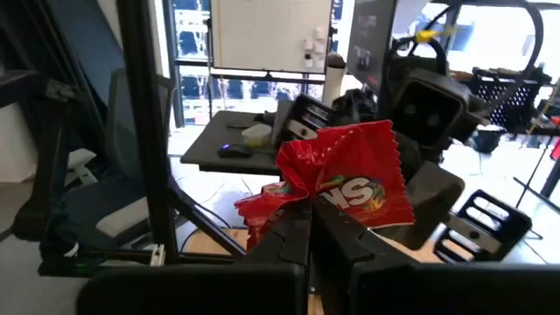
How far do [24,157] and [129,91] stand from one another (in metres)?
3.17

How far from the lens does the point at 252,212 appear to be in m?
0.11

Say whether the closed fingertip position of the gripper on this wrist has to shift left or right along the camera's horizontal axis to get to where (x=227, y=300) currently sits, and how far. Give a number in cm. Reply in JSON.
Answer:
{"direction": "left", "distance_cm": 1.8}

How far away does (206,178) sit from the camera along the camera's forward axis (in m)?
2.76

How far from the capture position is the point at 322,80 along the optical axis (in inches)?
122.12

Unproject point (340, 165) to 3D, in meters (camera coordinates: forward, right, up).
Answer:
(0.112, 0.022, -0.003)

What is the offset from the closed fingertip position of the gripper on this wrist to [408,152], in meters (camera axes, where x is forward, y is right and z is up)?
(0.108, 0.084, 0.022)

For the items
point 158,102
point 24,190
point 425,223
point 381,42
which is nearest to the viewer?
point 425,223

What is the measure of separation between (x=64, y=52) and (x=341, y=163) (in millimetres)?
2930

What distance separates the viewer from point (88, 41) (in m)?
2.54

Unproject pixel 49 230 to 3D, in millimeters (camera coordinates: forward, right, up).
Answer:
(575, -483, -150)

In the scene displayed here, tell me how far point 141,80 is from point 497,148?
4104 mm

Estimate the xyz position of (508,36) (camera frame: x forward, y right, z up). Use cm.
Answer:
(311.7, 247.5, 134.2)

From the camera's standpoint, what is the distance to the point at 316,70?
295.4 cm

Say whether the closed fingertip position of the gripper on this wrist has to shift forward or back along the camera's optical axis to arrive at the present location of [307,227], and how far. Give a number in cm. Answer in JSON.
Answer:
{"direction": "back", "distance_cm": 3.3}

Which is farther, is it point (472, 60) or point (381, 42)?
point (472, 60)

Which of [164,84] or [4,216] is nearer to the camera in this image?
[164,84]

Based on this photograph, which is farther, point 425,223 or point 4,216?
point 4,216

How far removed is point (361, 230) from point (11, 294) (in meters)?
2.15

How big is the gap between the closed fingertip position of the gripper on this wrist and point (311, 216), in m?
0.02

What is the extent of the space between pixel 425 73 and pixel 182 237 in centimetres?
70.6

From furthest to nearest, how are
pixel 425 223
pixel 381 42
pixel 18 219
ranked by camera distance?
pixel 381 42, pixel 18 219, pixel 425 223

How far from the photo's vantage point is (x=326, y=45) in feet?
9.29

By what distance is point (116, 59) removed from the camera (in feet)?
9.75

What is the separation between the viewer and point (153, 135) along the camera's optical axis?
0.47 meters

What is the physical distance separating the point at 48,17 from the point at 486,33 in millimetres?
4174

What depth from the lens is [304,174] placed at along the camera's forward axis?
0.11 meters
